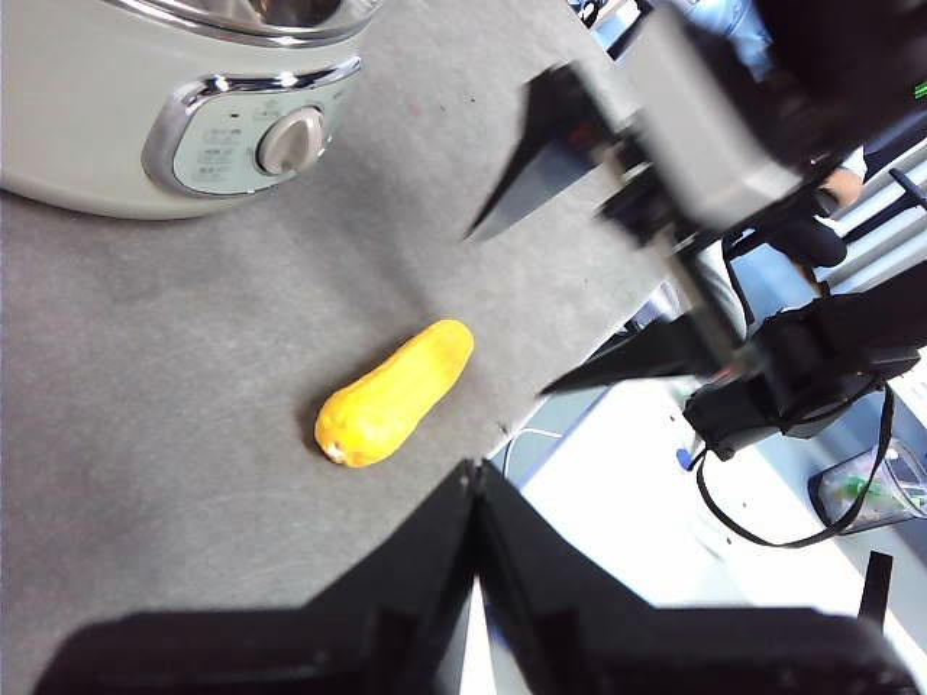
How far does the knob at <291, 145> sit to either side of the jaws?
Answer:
Close to 8.7 cm to the left.
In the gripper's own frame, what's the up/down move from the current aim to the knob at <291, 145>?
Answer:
Jog 5.2 cm up.
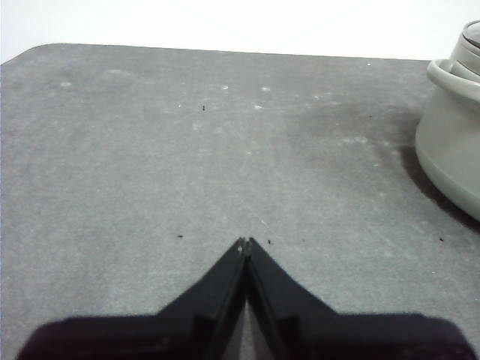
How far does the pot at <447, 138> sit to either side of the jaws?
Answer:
Close to 17.6 cm to the right.
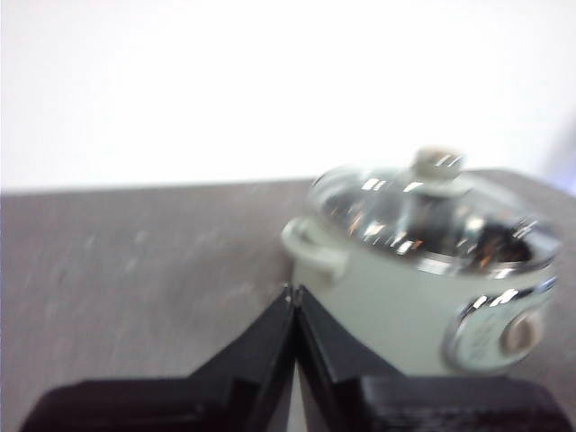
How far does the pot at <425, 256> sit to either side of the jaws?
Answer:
Close to 10.0 cm to the right.
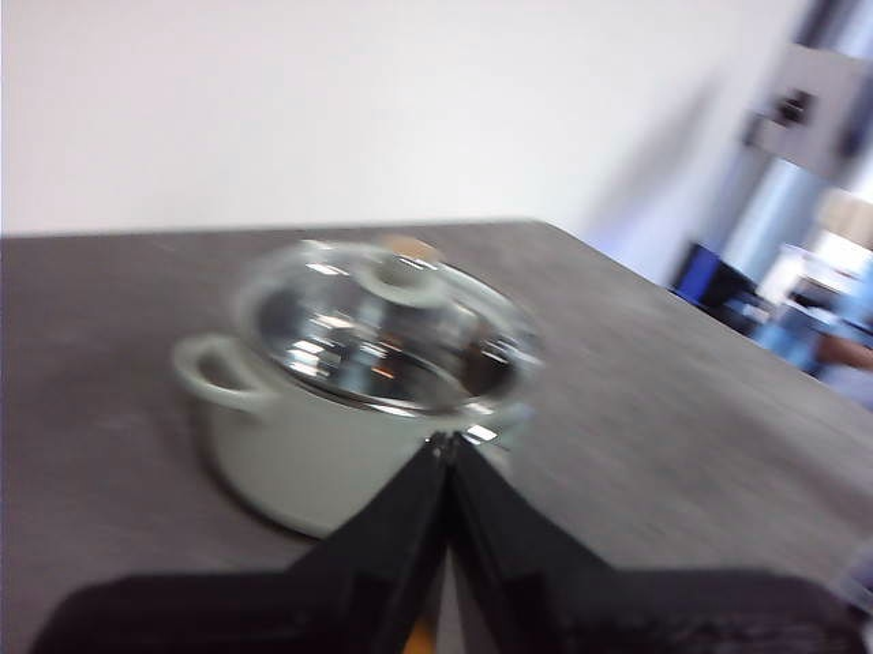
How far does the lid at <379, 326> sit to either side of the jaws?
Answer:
Close to 5.0 cm to the left.
